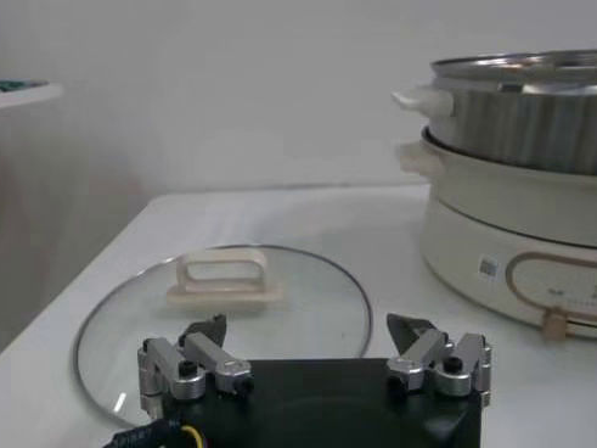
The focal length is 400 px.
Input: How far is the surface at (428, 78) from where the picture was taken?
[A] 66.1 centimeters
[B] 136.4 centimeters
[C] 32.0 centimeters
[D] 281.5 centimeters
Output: [A]
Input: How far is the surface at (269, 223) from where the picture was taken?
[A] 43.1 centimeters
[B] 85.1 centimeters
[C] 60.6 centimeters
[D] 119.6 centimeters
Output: [C]
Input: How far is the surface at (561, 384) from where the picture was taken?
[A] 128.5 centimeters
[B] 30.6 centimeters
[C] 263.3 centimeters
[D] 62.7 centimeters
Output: [B]
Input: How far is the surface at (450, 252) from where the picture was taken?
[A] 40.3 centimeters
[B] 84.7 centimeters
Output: [A]
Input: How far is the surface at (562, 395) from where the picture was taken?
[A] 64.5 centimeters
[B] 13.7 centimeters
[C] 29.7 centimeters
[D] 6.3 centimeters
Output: [C]
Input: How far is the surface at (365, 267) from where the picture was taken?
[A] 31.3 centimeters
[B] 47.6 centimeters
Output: [B]
